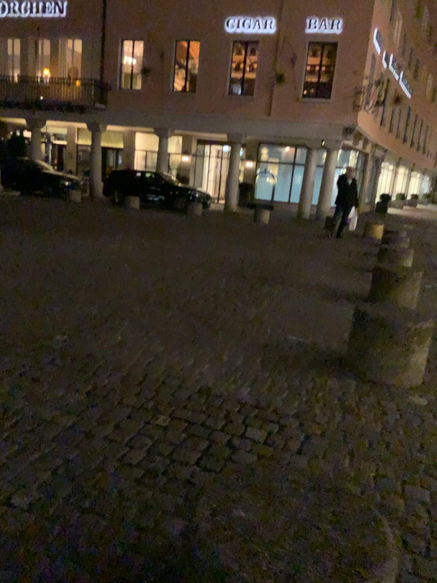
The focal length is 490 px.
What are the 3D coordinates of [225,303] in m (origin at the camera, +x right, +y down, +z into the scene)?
(0.07, 0.16, 4.46)

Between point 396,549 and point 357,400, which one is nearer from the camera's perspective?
point 396,549

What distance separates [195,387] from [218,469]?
124cm

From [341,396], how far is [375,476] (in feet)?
2.68

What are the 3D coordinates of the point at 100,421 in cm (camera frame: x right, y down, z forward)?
(-54, 63, 223)

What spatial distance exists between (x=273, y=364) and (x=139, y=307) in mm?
1396

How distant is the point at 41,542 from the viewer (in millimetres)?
1514

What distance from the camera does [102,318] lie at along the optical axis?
361cm

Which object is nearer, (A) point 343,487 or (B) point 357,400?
(A) point 343,487

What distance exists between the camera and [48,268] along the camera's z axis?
4.78 m

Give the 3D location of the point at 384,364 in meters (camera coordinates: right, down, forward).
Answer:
(1.04, 0.49, 3.04)

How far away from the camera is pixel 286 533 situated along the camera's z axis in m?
1.11

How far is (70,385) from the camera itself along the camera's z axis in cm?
255

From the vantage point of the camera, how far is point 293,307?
4.50 meters

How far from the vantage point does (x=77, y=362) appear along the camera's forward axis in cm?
282

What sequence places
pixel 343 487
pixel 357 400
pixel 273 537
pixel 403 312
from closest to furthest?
pixel 273 537, pixel 343 487, pixel 357 400, pixel 403 312

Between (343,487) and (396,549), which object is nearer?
(396,549)

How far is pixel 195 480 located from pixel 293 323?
2803 millimetres

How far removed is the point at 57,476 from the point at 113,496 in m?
0.24

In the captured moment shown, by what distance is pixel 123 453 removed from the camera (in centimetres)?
200

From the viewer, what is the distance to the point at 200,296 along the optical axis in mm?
4621

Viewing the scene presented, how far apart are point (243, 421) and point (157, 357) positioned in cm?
85

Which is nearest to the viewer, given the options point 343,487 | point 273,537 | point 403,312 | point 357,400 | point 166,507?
point 273,537
